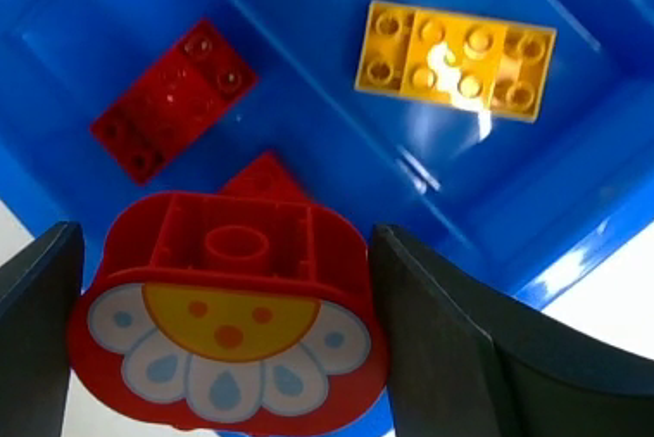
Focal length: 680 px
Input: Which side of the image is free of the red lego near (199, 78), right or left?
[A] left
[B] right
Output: [B] right
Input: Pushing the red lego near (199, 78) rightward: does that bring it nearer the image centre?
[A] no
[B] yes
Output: [B] yes
